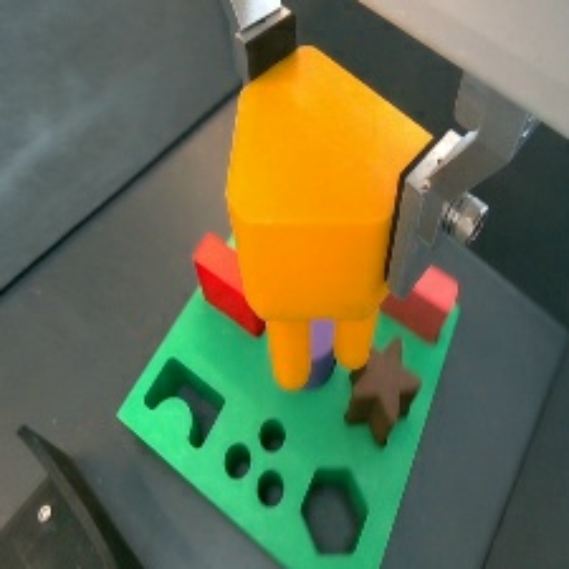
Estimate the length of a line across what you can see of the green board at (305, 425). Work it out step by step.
Actual size: about 23.8 cm
Endpoints: (141, 375), (412, 459)
Size in the image = sqrt((412 - 141)^2 + (459 - 375)^2) = 284 px
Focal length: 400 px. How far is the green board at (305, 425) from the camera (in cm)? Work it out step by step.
Distance from the camera = focal length * actual size / size in the image = 400 * 23.8 / 284 = 33.5 cm
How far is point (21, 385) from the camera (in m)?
0.384
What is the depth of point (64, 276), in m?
0.435
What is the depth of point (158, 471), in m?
0.358
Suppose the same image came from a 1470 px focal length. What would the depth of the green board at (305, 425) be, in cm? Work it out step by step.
Distance from the camera = focal length * actual size / size in the image = 1470 * 23.8 / 284 = 123.2 cm
